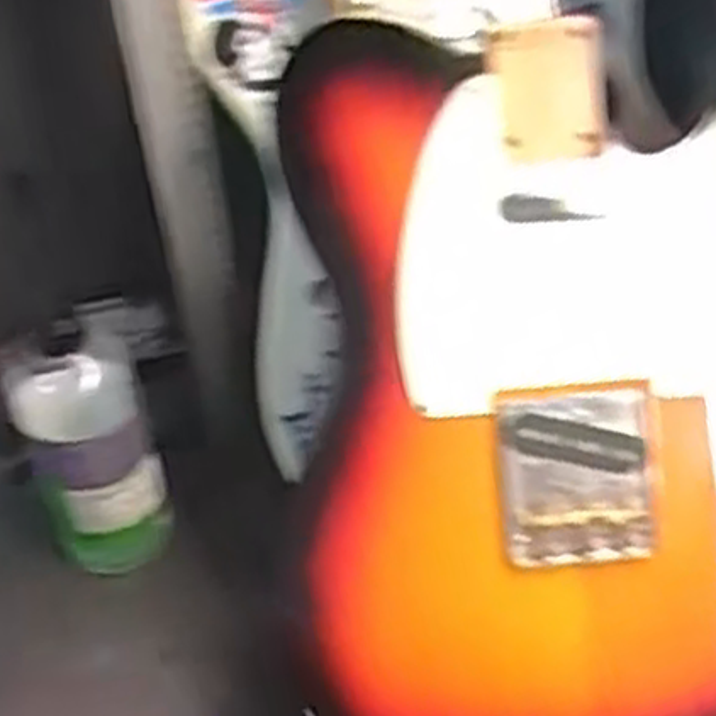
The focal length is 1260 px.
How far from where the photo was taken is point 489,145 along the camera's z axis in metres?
0.621

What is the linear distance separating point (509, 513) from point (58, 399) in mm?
250

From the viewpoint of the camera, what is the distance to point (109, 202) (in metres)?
0.643

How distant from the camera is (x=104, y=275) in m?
0.727

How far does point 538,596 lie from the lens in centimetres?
63.5

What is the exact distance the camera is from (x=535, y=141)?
629mm

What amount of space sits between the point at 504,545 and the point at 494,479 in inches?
1.38

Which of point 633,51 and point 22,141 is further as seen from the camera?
point 633,51

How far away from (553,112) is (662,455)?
0.588ft

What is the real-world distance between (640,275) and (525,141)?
0.293 feet

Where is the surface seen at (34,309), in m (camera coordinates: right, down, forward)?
(-0.194, -0.028, 0.785)

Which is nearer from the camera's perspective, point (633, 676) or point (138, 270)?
point (633, 676)

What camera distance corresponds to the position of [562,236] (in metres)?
0.627

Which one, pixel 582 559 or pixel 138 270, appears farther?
pixel 138 270

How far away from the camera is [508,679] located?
63.5 cm

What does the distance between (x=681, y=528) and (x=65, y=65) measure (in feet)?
1.179

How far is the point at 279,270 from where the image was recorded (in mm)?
729

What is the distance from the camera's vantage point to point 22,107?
0.572 meters

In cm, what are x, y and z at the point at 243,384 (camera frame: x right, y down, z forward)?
(-7.2, 1.7, 80.8)

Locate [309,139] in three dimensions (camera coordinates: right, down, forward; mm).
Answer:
(-23, -106, 632)

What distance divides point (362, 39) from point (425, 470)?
209 mm
